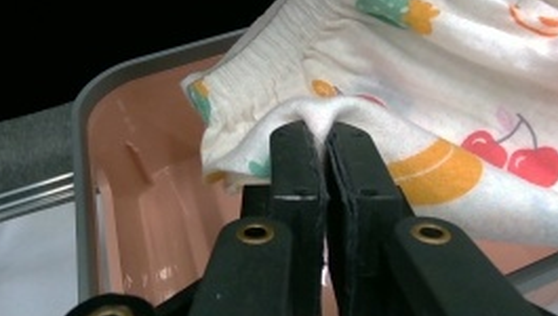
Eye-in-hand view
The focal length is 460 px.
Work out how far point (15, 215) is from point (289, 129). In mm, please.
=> About 1238 millimeters.
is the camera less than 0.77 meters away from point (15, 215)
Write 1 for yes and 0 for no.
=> 0
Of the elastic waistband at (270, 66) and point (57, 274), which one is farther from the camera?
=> Point (57, 274).
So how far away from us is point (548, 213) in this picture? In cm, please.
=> About 9.4 centimeters.
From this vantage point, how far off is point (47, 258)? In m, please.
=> About 0.289 meters.
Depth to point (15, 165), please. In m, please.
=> About 1.270 meters.
